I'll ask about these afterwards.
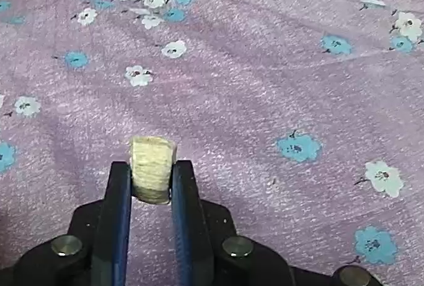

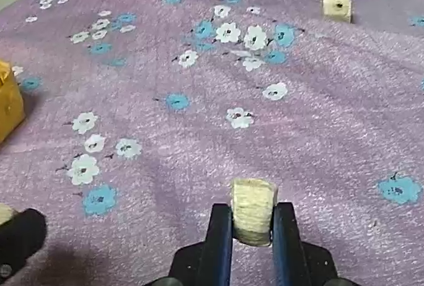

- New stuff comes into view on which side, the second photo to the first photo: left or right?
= right
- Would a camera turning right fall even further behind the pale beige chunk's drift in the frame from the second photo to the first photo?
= yes
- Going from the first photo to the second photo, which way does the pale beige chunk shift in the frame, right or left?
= right
